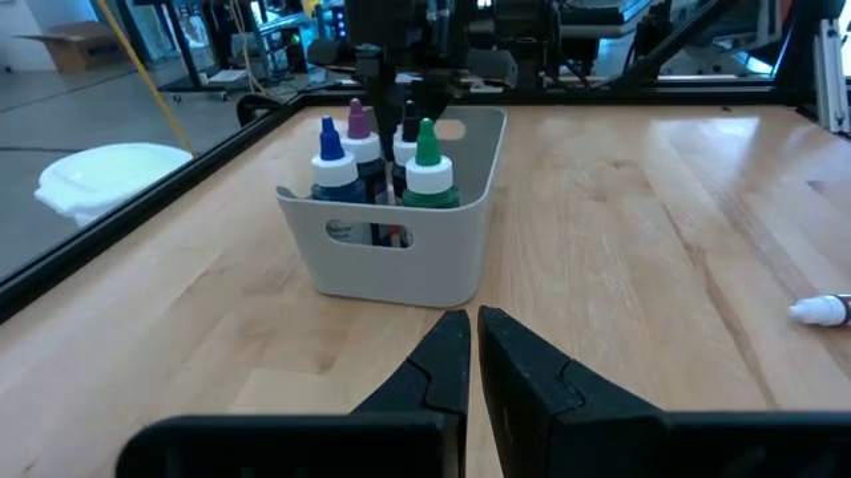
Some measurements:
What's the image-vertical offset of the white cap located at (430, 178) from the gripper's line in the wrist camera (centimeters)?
up by 0.7 cm

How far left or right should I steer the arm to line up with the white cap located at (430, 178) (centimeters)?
left by 1.0 cm

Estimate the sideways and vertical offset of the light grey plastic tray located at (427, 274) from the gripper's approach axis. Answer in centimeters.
left by 1.2 cm and down by 5.6 cm

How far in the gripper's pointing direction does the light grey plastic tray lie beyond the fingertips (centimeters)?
approx. 15.3 cm

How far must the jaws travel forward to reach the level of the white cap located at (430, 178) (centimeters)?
approx. 14.4 cm

